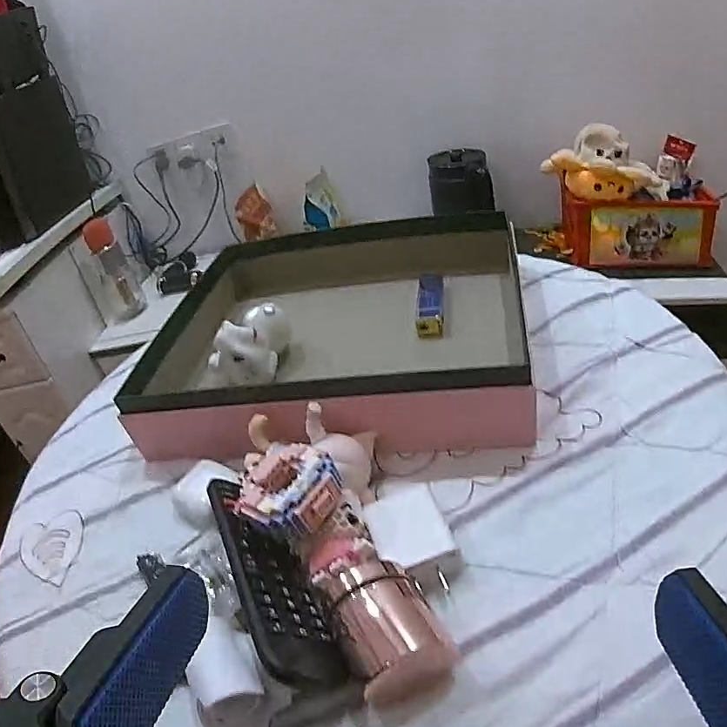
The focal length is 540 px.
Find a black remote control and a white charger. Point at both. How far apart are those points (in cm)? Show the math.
Black remote control: pixel (273, 591), depth ~ 23.5 cm
White charger: pixel (417, 530), depth ~ 26.7 cm
Difference in the image plane ~ 7.1 cm
Depth difference = 26.7 - 23.5 = 3.2 cm
Total distance = sqrt(difference in the image plane**2 + depth difference**2) = sqrt(7.1**2 + 3.2**2) = 7.8 cm
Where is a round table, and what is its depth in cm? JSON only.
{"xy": [613, 487], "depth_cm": 28.9}
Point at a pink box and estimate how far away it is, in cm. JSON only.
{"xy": [343, 417], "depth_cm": 31.8}
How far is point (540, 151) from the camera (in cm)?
112.8
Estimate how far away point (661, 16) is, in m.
0.865
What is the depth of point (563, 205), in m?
1.125
